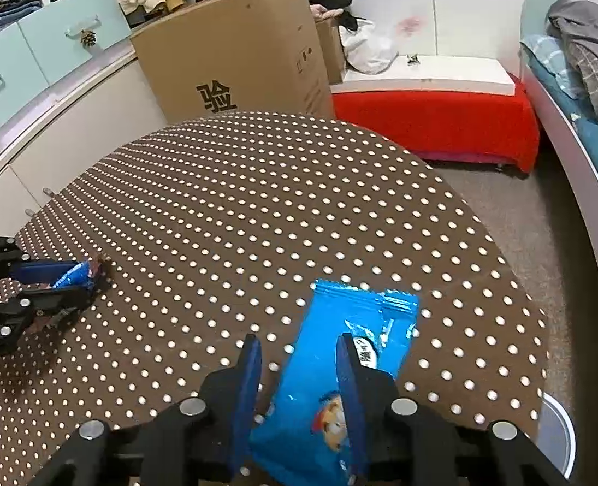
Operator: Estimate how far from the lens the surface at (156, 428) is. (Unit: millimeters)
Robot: It's about 63 millimeters away.
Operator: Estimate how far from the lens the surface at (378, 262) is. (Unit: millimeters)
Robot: It's about 177 millimeters away.
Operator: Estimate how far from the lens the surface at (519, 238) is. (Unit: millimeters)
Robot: It's about 958 millimeters away.
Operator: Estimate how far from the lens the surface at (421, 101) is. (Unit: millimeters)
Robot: It's about 1047 millimeters away.
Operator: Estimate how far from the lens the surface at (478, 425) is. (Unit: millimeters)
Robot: It's about 108 millimeters away.
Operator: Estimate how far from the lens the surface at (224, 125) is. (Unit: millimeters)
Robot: It's about 345 millimeters away.
